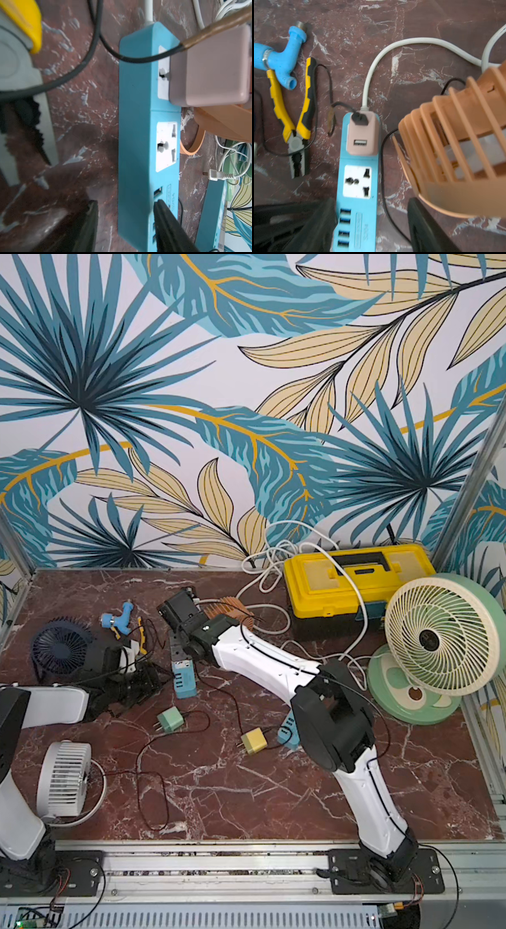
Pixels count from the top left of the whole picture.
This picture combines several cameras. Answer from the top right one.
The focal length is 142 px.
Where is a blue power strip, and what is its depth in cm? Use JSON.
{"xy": [341, 185], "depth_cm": 17.3}
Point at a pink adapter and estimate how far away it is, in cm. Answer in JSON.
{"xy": [362, 133], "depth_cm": 13.4}
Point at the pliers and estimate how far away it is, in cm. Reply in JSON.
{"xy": [296, 144], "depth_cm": 20.5}
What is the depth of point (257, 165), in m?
0.223
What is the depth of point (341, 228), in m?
0.163
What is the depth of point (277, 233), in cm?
11.6
